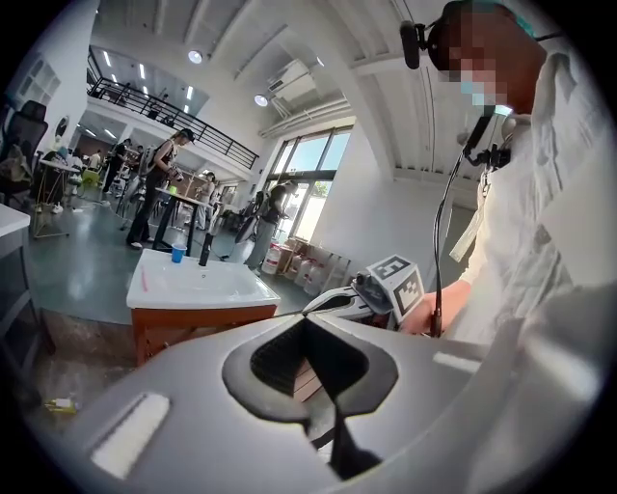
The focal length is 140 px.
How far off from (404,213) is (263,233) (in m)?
2.28

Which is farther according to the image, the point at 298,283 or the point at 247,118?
the point at 247,118

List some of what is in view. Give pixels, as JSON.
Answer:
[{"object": "thin pink stick", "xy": [144, 283]}]

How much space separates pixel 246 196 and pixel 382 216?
5195 mm

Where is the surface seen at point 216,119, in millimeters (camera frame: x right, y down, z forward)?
(-3409, -4781, 4017)

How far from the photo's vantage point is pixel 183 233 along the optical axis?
2420 millimetres

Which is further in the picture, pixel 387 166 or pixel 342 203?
pixel 342 203

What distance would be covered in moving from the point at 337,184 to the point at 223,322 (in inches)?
127.52

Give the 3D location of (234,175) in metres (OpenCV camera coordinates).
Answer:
(-3.060, -2.976, 5.603)

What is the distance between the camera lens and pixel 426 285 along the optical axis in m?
1.74

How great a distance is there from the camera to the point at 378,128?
1.43 m

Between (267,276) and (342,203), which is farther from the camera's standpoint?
(342,203)

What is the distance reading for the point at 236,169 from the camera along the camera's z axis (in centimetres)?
542.2

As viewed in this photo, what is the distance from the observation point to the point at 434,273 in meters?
1.71

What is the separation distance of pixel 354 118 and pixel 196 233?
5.12 m

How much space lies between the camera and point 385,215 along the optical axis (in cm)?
234.4

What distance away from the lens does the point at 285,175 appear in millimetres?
4804

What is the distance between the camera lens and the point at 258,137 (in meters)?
5.47
